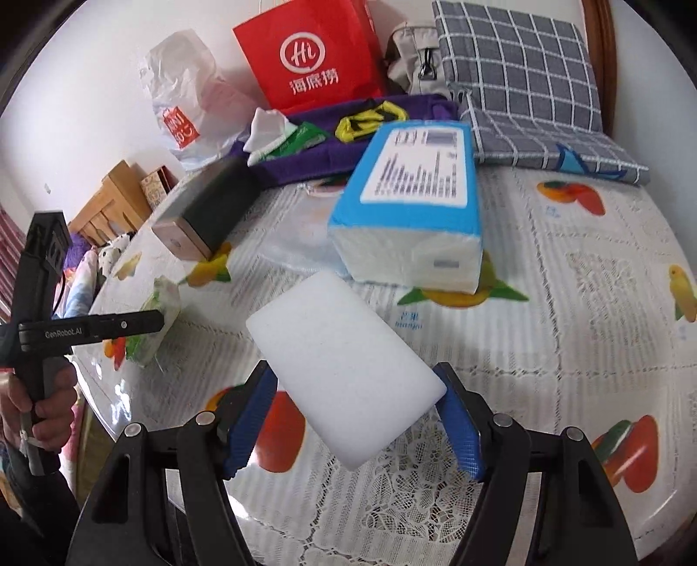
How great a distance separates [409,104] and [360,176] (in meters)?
0.31

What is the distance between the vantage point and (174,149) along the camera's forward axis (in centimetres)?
44.6

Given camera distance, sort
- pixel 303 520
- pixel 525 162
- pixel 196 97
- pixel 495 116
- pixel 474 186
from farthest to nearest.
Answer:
pixel 196 97
pixel 495 116
pixel 525 162
pixel 474 186
pixel 303 520

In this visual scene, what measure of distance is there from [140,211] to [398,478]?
114.9cm

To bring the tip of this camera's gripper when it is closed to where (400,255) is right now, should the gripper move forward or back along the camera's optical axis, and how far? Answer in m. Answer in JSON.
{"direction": "forward", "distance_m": 0.026}

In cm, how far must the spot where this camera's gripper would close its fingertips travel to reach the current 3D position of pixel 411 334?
4.8

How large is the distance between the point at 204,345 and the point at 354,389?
164 mm

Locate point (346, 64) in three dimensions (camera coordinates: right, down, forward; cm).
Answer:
(-1.3, -39.8, 33.5)

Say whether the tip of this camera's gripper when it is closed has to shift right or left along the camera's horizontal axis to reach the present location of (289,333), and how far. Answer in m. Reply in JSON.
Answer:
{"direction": "left", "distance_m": 0.028}

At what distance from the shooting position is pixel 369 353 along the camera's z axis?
0.10 meters

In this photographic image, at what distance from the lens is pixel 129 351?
0.561 feet

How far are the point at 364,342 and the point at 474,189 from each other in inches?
4.43

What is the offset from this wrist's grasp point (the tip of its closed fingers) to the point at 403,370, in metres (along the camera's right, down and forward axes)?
(0.018, -0.008, -0.030)

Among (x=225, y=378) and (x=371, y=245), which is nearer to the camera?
(x=371, y=245)

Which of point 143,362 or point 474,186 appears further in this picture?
point 143,362

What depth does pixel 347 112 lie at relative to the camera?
39.0 cm

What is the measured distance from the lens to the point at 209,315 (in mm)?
217

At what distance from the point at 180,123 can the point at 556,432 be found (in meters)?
0.68

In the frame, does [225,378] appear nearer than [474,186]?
No

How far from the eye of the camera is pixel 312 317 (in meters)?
0.11

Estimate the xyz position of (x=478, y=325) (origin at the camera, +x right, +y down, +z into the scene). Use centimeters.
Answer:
(7.7, 1.8, 15.2)

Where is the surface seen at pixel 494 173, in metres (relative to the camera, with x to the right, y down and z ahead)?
(0.146, -0.128, 0.232)

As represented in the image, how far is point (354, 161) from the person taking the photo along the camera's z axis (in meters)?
0.27

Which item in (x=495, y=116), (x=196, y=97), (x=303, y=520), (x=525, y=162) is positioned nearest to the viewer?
(x=303, y=520)

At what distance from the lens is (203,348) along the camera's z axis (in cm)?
19.7

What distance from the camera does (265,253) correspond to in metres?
0.24

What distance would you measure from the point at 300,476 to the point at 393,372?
93 millimetres
